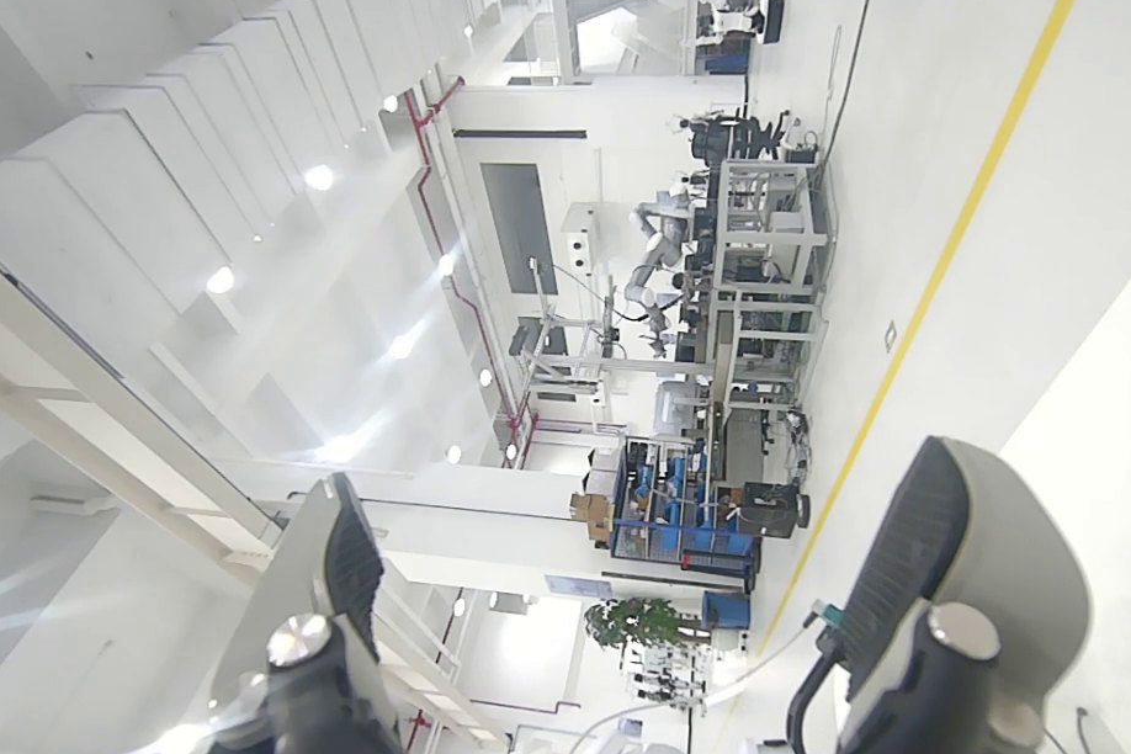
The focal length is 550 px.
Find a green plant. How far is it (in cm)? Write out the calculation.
Location: (630, 619)
Endpoints: (586, 626), (684, 618)
Size in the image = √((684 - 586)² + (626 - 618)²) = 98 px
True size ≈ 111.2 cm
Depth = focal length × true size / size in the image = 550 × 111.2 / 98 = 624.1 cm
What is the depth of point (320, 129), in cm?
509.6
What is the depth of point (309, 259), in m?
5.445
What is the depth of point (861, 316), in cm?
315.5
